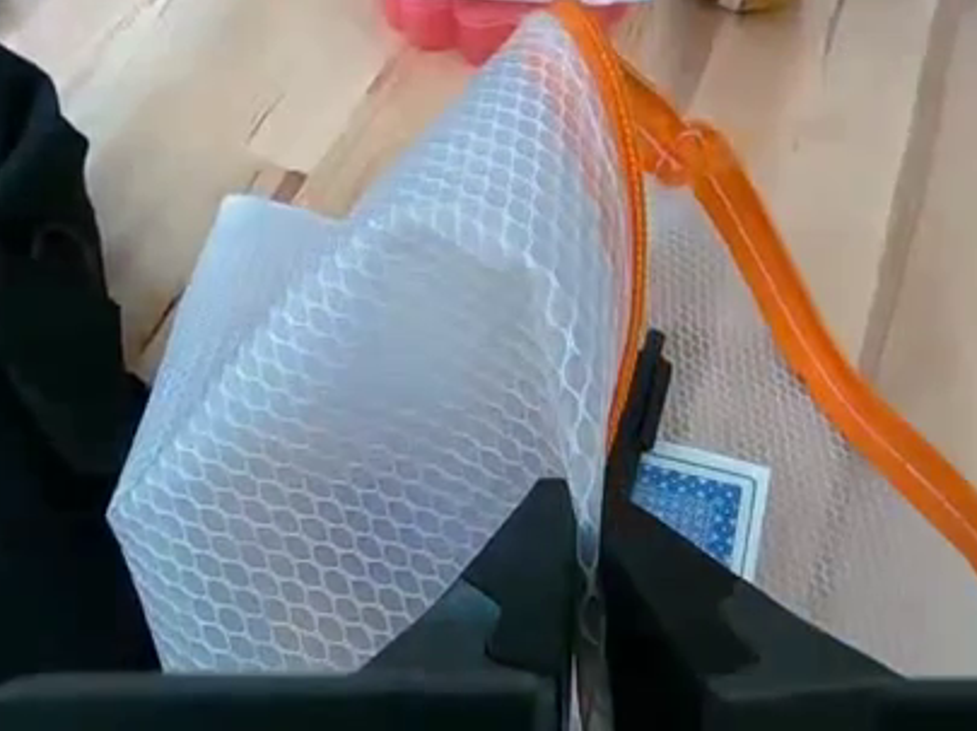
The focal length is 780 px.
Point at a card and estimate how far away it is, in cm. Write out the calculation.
Location: (703, 490)
Edges: (632, 492), (761, 524)
Size in pixels = sqrt((761 - 632)^2 + (524 - 492)^2) = 133 px
Real size: about 4.1 cm
Depth = focal length * real size / size in pixels = 780 * 4.1 / 133 = 24.0 cm
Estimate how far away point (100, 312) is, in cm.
24.9
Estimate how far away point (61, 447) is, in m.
0.210
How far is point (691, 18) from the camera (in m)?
0.361
